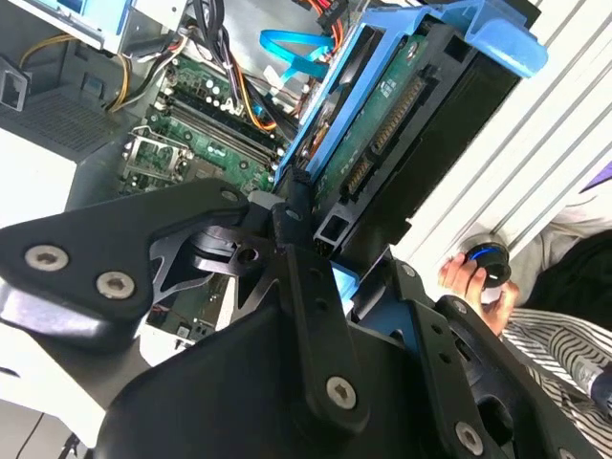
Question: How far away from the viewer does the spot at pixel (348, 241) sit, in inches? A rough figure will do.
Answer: 5 inches

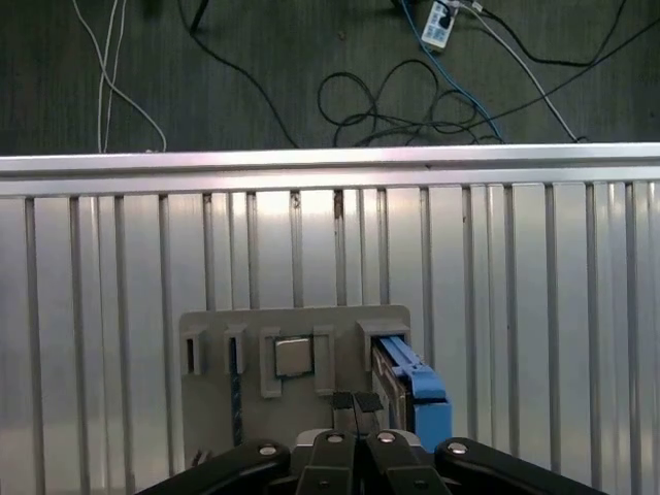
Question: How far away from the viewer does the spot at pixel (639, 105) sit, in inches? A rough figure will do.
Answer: 50 inches

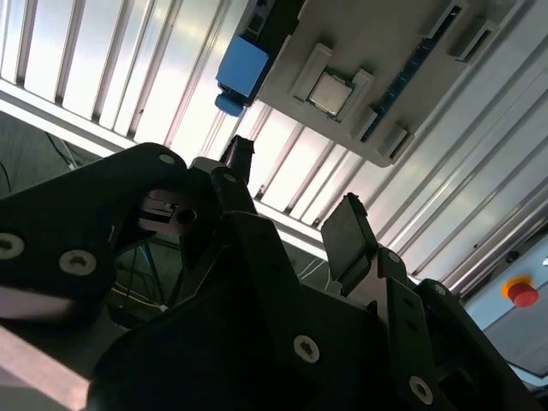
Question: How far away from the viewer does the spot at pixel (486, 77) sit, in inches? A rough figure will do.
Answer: 13 inches

